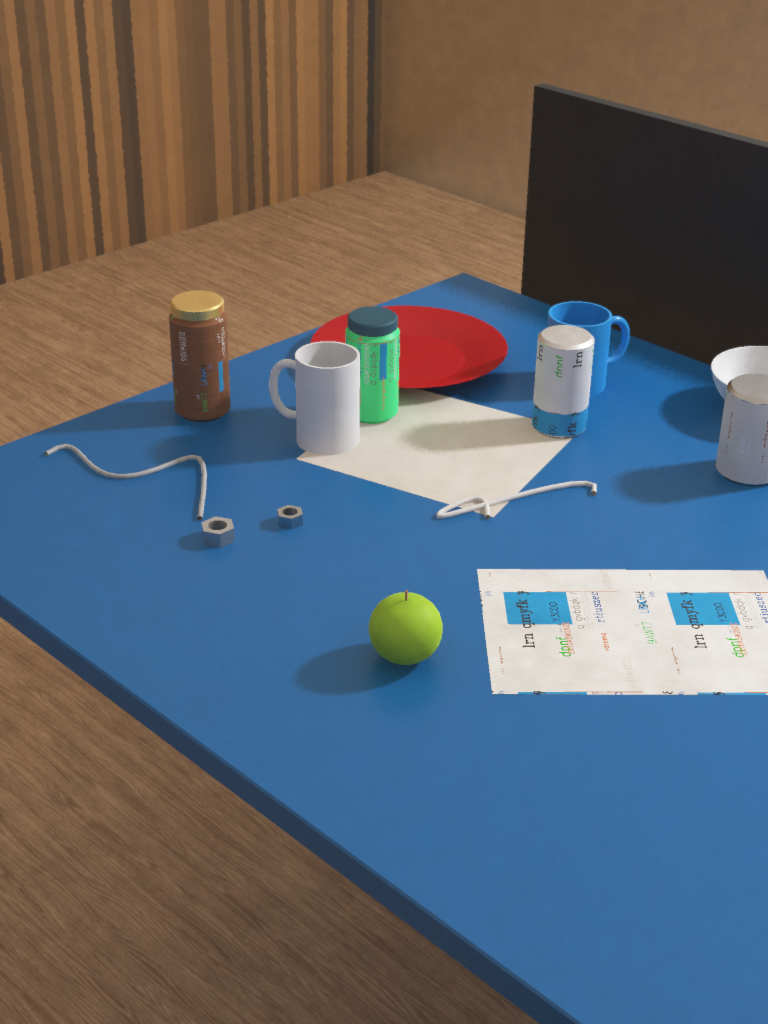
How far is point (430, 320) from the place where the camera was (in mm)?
2081

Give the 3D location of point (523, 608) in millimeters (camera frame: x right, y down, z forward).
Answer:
(138, 96, 1510)

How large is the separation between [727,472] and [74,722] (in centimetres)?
143.2

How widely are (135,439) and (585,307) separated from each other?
592mm

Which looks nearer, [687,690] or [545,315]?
[687,690]

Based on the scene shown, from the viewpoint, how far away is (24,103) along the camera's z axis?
4286mm

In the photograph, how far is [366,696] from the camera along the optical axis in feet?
4.543

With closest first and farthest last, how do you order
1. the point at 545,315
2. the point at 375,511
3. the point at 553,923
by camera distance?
the point at 553,923, the point at 375,511, the point at 545,315

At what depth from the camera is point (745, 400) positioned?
1677 mm

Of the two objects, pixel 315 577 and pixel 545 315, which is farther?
pixel 545 315

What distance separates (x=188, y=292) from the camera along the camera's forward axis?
1.813 metres

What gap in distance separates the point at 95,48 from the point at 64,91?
0.156 metres

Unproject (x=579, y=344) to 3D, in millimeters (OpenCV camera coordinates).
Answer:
(226, -194, 1760)

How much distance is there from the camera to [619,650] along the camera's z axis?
1.451m

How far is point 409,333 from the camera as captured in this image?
2066mm

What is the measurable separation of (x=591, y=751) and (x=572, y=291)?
3.784 ft

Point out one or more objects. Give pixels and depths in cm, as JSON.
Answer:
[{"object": "nut", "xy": [290, 516], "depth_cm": 163.0}]

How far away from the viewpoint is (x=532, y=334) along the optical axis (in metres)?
2.081
